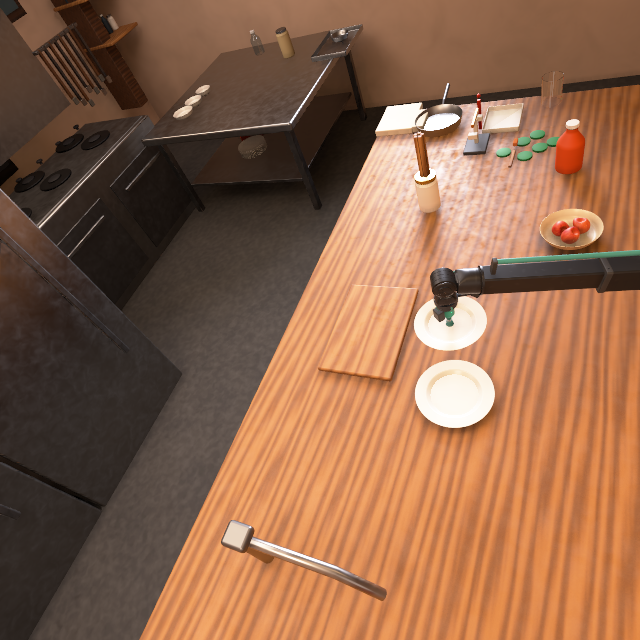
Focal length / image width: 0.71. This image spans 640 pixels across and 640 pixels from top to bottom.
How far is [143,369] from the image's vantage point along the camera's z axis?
2964mm

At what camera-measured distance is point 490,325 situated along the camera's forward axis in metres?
1.703

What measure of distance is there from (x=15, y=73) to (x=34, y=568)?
3.891 meters

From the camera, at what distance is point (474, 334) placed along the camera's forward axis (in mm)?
1385

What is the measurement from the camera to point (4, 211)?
214.2 cm

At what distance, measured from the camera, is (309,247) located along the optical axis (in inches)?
147.15

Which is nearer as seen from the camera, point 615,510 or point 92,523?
point 615,510

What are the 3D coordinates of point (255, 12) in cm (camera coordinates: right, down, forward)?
(-62.3, -296.9, 447.9)

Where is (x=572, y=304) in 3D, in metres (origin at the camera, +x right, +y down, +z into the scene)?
(0.900, -0.055, 1.653)

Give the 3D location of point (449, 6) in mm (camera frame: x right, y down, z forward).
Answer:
(1084, -2625, 3884)

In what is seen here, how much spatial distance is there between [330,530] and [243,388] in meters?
1.717

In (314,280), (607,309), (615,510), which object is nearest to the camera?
(615,510)

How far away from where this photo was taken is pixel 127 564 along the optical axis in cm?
253.3

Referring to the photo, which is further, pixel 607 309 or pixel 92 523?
pixel 92 523

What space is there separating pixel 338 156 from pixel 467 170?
2.376 metres

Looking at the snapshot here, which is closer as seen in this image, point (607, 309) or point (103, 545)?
point (607, 309)

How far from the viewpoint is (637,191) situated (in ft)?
6.173

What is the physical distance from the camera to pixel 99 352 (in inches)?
104.84

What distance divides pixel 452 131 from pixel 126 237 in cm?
277.3

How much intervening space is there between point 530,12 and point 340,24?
5.342 feet

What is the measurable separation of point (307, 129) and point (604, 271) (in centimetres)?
361.9

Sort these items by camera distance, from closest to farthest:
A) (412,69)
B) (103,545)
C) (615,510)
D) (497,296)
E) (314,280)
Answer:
(615,510) < (497,296) < (314,280) < (103,545) < (412,69)

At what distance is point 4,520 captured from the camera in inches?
89.33
